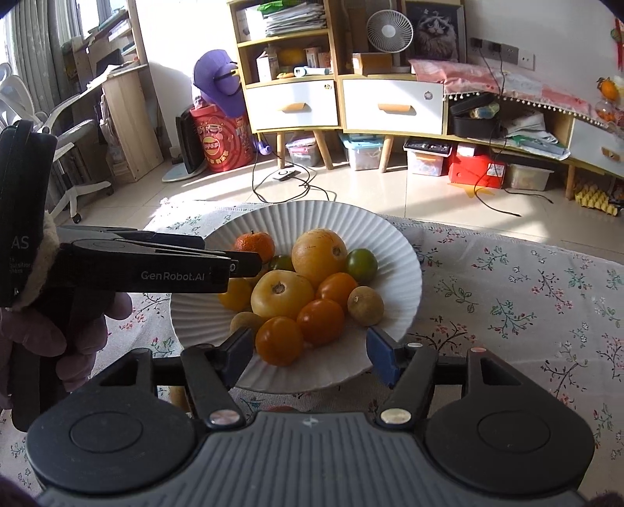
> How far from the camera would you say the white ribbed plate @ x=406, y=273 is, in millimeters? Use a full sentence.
Seen from the camera, the white ribbed plate @ x=406, y=273 lies at a depth of 221 mm.
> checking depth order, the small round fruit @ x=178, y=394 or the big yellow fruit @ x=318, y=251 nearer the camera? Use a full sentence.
In the comparison between the small round fruit @ x=178, y=394 and the big yellow fruit @ x=318, y=251, the closer to the camera is the small round fruit.
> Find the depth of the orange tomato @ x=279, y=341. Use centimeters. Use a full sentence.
The orange tomato @ x=279, y=341 sits 17.4 cm from the camera.
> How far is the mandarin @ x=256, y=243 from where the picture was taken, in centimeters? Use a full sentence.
The mandarin @ x=256, y=243 lies at roughly 25.2 cm from the camera.
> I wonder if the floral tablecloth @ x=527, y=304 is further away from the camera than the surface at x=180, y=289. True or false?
True.
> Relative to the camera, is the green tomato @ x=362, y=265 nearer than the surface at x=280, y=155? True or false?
True.
